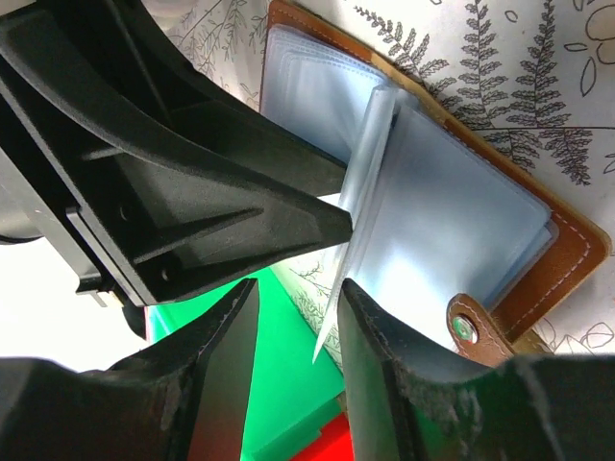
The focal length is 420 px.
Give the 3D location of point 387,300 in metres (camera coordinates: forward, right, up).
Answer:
(0.196, 0.038, -0.033)

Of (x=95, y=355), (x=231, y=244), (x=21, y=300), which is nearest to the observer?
(x=231, y=244)

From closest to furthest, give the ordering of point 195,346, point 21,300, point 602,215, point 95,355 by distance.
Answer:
point 195,346, point 602,215, point 21,300, point 95,355

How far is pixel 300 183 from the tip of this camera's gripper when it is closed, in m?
0.053

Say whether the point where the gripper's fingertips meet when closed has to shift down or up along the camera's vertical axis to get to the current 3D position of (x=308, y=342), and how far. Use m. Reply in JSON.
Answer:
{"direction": "down", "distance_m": 0.051}

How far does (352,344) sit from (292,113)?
123mm

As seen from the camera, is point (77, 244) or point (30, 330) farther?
point (30, 330)

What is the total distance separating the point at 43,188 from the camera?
0.427 ft

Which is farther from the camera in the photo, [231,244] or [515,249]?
[231,244]

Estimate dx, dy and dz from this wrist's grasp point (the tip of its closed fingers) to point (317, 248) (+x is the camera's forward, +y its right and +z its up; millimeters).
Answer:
(8, 8, 13)

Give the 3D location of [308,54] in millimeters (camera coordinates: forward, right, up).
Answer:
(173, 0, 73)

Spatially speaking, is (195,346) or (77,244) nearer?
(195,346)

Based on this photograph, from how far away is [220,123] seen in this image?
0.166 metres

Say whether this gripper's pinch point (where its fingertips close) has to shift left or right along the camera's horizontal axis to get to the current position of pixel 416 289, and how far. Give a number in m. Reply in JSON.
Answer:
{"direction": "right", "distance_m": 0.050}

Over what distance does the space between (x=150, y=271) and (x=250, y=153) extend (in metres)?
0.062

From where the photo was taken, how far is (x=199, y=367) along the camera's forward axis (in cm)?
7.0

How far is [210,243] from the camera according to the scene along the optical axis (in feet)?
0.509

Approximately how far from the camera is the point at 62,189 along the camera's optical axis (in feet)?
0.447

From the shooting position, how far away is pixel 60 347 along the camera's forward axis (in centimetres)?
75.0

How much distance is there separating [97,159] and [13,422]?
115 mm

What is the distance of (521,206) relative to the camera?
0.127m

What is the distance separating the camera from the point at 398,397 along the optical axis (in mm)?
57

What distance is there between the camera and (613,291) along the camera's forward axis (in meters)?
0.117

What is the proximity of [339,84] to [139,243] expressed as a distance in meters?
0.097

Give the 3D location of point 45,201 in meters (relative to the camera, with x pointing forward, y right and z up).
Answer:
(0.130, -0.084, 0.009)

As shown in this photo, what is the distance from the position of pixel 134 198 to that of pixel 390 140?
9.6cm

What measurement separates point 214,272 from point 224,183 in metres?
0.039
